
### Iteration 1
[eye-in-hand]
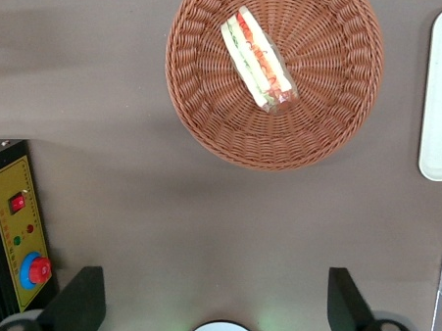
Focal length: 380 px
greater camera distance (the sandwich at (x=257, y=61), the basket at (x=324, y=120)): The basket.
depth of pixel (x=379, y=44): 48 centimeters.
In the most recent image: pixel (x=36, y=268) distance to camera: 64 centimeters.
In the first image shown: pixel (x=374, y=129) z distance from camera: 57 centimeters.

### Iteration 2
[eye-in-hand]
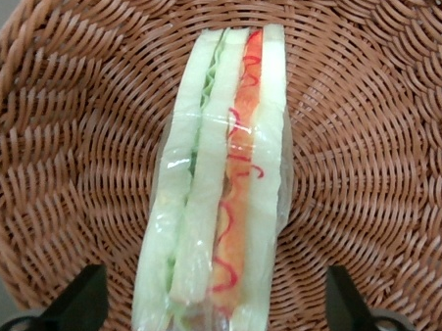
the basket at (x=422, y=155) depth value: 22 centimeters.
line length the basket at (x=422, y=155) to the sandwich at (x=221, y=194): 15 centimeters.

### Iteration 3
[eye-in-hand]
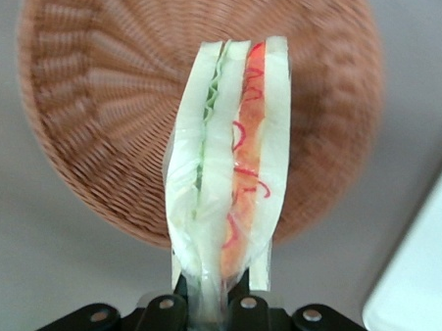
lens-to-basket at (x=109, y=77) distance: 35 centimeters.
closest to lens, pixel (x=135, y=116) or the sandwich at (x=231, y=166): The sandwich at (x=231, y=166).
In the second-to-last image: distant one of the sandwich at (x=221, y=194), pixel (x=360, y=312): The sandwich at (x=221, y=194).
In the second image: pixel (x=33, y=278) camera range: 23 centimeters.
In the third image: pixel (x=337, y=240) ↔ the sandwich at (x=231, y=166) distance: 27 centimeters.
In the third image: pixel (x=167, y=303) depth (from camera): 12 centimeters.
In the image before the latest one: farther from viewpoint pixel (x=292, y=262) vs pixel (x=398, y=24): Pixel (x=292, y=262).
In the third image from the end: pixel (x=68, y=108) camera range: 61 centimeters.
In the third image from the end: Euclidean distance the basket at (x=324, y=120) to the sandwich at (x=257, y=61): 16 centimeters.
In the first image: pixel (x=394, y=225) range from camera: 63 centimeters.
